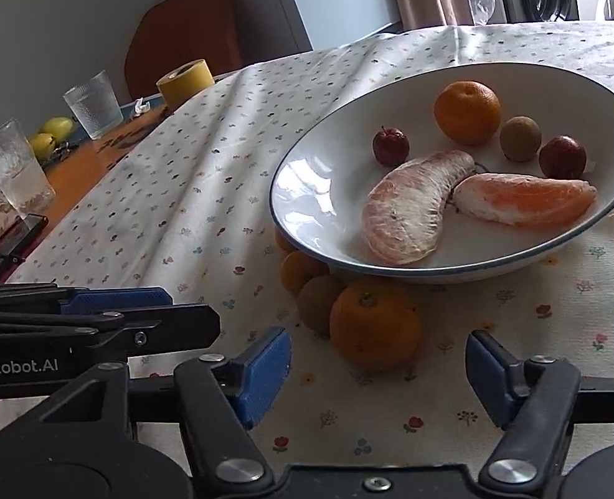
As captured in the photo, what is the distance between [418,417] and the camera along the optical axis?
168 millimetres

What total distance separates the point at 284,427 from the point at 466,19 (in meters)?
1.375

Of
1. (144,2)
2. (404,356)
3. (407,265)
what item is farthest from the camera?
(144,2)

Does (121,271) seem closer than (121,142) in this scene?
Yes

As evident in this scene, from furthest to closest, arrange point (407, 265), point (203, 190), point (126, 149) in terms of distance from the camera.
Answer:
point (126, 149)
point (203, 190)
point (407, 265)

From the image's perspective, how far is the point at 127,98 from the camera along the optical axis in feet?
4.433

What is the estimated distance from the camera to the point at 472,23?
1.229 metres

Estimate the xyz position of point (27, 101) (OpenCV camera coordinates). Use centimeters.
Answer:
(-84.6, -41.3, 114.9)

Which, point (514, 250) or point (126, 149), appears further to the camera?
point (126, 149)

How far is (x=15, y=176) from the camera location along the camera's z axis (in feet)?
1.692

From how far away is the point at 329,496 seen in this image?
0.055 meters

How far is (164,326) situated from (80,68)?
53.86 inches

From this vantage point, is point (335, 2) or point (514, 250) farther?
point (335, 2)

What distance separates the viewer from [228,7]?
1.092 metres

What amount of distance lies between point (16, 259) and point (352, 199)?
40.4 centimetres

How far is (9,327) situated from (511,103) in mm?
300

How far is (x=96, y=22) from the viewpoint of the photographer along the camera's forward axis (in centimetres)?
119.9

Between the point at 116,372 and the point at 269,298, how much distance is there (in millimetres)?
164

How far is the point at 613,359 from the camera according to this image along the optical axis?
0.486 feet

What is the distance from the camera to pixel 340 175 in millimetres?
297

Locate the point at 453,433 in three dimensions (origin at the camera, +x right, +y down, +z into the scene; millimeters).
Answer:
(52, 69, 156)

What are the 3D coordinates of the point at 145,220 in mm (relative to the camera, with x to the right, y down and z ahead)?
(-142, -24, 389)

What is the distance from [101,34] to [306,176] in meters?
1.293
